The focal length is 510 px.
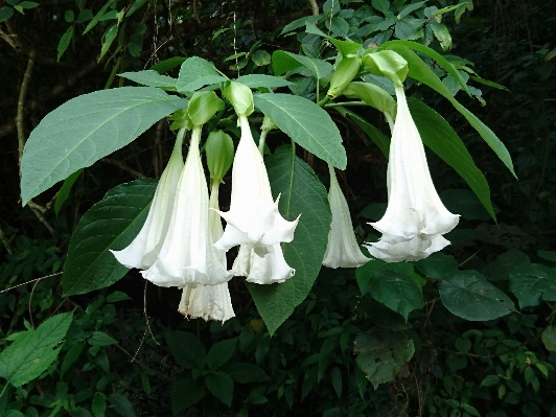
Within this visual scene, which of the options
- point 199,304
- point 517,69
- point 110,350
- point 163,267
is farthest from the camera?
point 517,69

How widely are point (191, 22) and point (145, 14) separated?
0.92ft

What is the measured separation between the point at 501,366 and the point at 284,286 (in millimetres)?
1347

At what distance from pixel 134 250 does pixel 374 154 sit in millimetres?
1271

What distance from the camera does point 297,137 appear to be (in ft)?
1.48

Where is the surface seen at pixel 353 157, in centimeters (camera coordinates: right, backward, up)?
(26, -177, 18)

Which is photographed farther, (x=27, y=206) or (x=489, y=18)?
(x=489, y=18)

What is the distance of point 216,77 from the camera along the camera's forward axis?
1.67 ft

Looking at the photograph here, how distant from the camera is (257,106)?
0.51 meters

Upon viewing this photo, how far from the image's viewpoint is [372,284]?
1.12 m

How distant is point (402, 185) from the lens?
522 mm

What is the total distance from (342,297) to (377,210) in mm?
317

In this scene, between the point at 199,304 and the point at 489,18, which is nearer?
the point at 199,304

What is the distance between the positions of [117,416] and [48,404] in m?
0.28

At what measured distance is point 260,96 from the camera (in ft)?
1.73

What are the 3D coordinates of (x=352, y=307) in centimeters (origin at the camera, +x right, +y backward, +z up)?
(24, -160, -31)

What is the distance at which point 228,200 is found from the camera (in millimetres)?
1512

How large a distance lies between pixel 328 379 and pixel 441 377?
361 mm

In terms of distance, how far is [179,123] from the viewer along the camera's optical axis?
544 millimetres

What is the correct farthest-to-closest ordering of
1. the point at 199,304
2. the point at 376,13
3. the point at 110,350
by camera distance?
the point at 110,350
the point at 376,13
the point at 199,304

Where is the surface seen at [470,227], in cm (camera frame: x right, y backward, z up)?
(72, -189, -7)

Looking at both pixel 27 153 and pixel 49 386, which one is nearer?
pixel 27 153

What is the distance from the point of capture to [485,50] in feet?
7.22
